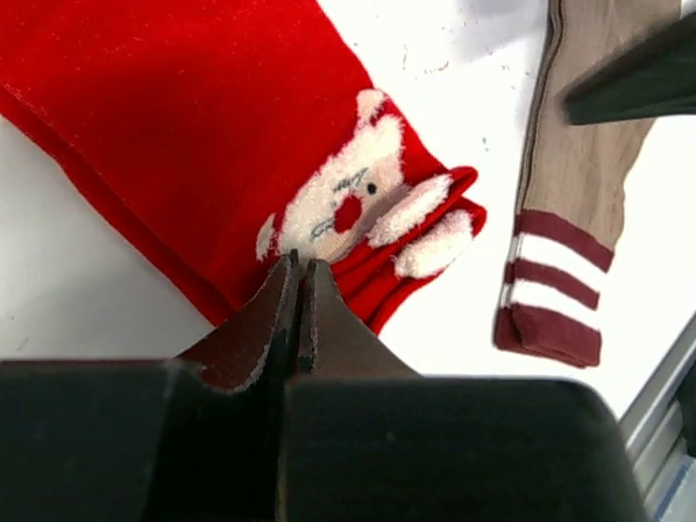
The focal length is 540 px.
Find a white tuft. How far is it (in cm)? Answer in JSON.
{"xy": [433, 250], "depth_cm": 15.5}
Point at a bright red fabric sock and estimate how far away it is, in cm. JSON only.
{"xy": [131, 17], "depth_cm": 12.1}
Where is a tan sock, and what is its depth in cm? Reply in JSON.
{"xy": [576, 166], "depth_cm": 23.7}
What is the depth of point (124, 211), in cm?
12.4
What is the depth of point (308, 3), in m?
0.15
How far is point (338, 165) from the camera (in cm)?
15.2
